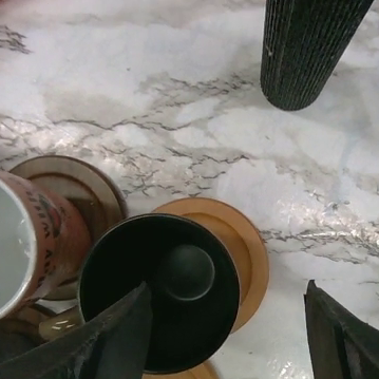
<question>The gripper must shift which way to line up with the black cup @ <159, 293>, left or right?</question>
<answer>I'd say left.</answer>
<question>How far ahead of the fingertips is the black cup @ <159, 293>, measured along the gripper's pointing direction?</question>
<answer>Something like 0.055 m.</answer>
